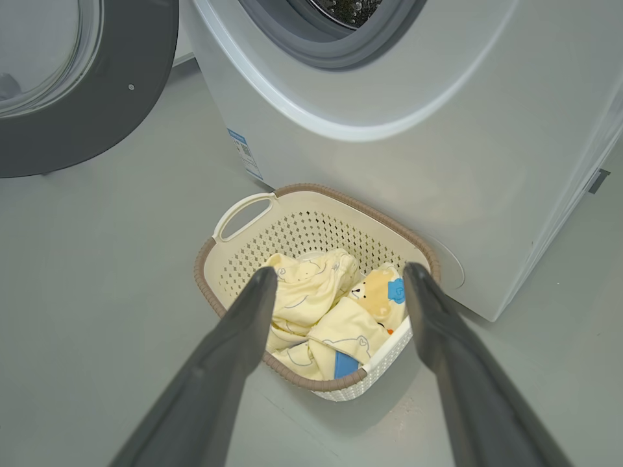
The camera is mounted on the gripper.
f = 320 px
| pixel of the washing machine door | [56, 117] |
| the surface at [235, 220] distance from lens | 68.2 cm. |
| white washing machine (x, y) | [477, 130] |
